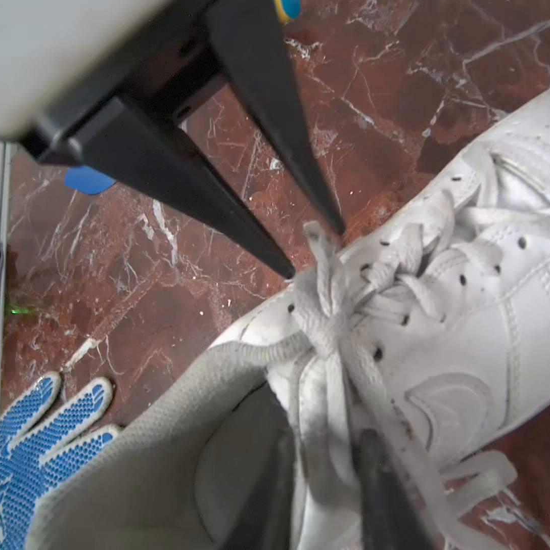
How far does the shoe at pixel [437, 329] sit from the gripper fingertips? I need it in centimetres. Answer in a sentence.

The shoe at pixel [437, 329] is located 4.9 centimetres from the end effector's fingertips.

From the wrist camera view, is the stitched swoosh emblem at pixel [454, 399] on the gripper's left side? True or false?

false

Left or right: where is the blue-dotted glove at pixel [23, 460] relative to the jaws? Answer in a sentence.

With the gripper as reference, the blue-dotted glove at pixel [23, 460] sits to the left.

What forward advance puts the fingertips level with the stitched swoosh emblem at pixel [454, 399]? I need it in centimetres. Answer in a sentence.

Along where the gripper points, the separation between its tips and the stitched swoosh emblem at pixel [454, 399] is 1.8 centimetres.

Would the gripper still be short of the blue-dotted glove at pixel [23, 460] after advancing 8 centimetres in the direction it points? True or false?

true

